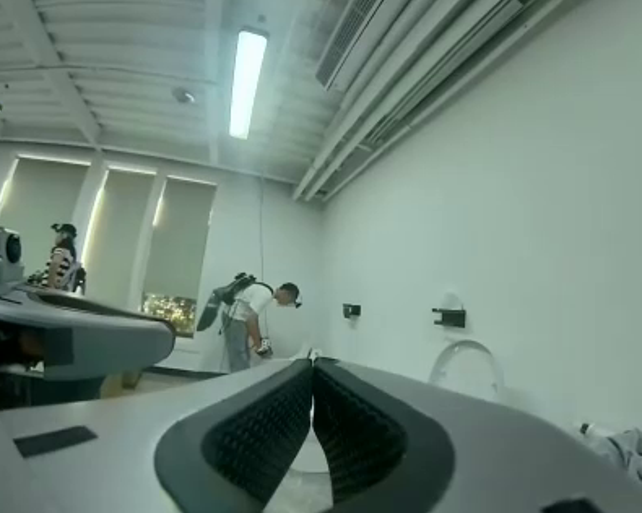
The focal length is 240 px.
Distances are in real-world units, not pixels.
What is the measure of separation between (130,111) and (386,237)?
3.037m

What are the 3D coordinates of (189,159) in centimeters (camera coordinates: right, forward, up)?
(-168.3, 272.7, 120.9)

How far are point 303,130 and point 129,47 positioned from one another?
1.878 m

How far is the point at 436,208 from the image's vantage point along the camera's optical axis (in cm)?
153.0

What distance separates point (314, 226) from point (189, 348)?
2.284 metres

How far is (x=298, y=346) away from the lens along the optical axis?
2.990 m

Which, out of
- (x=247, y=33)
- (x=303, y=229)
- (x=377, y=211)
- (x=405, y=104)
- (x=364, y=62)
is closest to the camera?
(x=247, y=33)

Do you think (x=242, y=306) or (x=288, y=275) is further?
(x=288, y=275)

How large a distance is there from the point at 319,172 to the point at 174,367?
9.622ft

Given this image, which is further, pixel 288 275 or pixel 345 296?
pixel 288 275

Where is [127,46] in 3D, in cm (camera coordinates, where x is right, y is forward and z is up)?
(-160.4, 124.8, 169.4)

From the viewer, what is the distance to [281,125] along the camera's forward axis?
241.1cm

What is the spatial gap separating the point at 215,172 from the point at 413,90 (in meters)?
2.702

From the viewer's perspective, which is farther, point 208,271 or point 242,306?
point 208,271

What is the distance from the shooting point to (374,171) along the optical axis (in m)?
2.356

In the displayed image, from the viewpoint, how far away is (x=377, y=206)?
7.324 feet

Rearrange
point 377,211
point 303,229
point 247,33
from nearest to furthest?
point 247,33, point 377,211, point 303,229

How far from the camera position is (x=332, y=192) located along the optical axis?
3217mm

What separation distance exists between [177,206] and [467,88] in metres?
3.310

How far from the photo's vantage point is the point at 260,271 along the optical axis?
3.064 m

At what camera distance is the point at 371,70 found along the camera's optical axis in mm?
1395

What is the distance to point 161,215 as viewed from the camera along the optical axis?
2770 millimetres

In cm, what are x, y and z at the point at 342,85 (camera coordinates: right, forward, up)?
(16.8, 160.6, 131.0)
